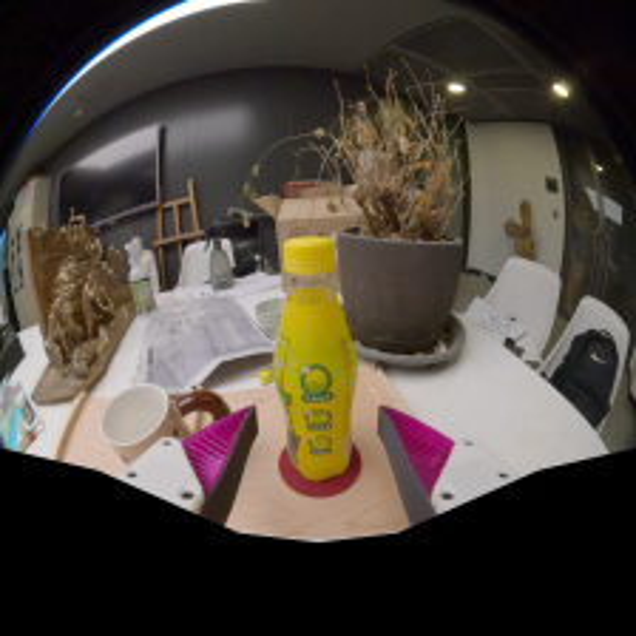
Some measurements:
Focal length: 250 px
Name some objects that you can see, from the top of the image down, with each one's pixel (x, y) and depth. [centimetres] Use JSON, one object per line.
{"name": "cardboard box", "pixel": [327, 208], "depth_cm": 63.4}
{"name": "wooden easel", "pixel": [160, 242], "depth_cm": 189.5}
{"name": "white chair", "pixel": [194, 271], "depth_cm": 155.2}
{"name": "gray plant pot", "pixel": [398, 296], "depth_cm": 34.6}
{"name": "yellow bottle", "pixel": [316, 362], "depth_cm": 15.5}
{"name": "white mug", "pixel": [137, 415], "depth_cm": 19.4}
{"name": "red round coaster", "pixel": [288, 472], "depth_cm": 22.8}
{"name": "wooden tray", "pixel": [265, 503], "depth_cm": 19.2}

